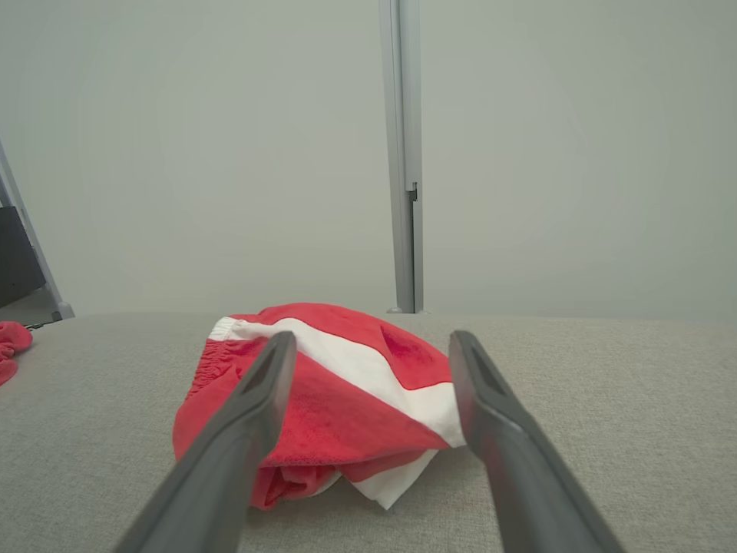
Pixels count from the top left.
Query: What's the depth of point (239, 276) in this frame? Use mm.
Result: 886 millimetres.
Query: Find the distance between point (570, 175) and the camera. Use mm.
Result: 654 millimetres.
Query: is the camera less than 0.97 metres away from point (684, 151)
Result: Yes.
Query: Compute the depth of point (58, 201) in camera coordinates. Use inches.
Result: 36.4 inches.
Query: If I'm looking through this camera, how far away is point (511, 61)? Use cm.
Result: 62.9 centimetres.
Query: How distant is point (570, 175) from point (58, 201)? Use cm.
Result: 113.2 centimetres.
